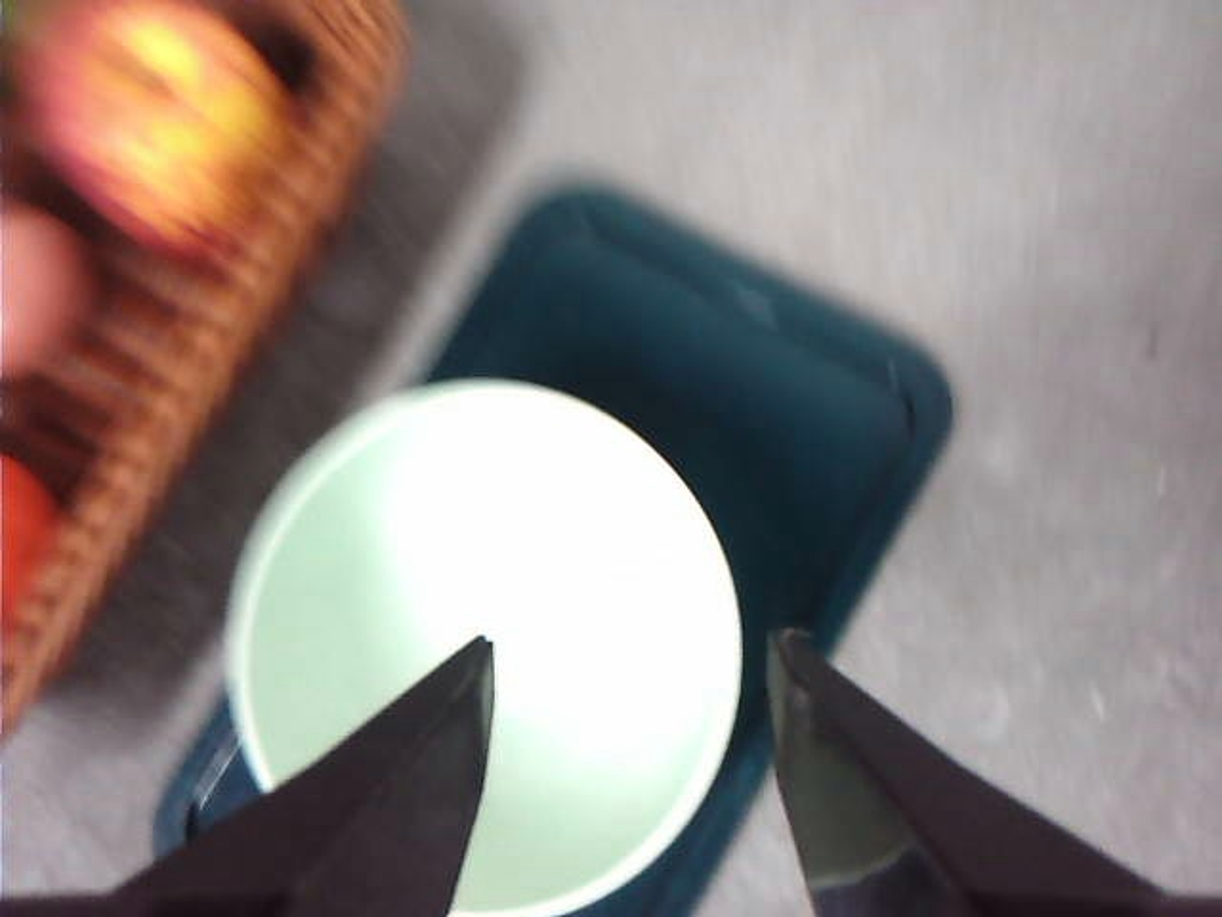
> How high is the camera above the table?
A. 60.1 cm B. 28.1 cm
B
